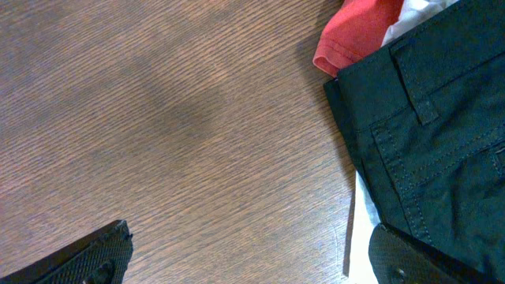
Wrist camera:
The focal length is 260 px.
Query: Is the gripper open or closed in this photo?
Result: It is open.
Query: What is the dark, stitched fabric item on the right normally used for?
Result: It appears to be a garment, which is normally worn as clothing.
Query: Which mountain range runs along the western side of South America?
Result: The Andes.
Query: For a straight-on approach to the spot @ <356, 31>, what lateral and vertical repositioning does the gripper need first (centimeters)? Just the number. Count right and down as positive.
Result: (7.4, -6.7)
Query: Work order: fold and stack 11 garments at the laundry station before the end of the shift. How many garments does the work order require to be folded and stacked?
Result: The work order requires 11 garments to be folded and stacked.
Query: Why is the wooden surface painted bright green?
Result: It is brown, not green.
